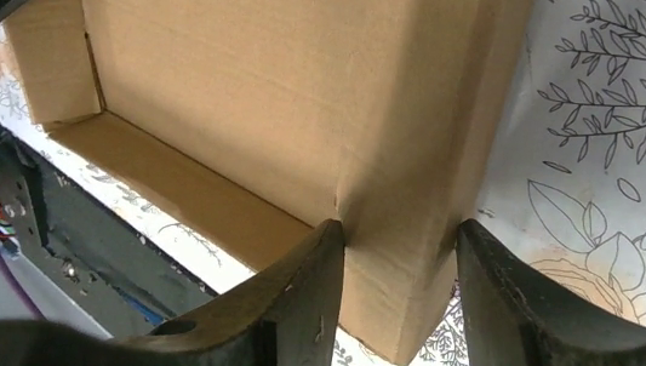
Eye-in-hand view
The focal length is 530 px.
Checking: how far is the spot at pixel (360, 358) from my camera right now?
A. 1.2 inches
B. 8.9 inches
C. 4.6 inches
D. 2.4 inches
B.
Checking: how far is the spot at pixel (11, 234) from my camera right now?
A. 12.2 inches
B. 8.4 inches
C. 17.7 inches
C.
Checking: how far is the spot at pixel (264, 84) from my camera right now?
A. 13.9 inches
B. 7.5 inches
B.
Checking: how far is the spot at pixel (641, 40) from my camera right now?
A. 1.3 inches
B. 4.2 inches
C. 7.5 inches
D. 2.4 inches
B.
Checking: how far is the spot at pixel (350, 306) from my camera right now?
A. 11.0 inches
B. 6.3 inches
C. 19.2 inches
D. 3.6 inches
B.
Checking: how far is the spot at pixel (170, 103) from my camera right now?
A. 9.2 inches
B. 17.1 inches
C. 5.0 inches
A.
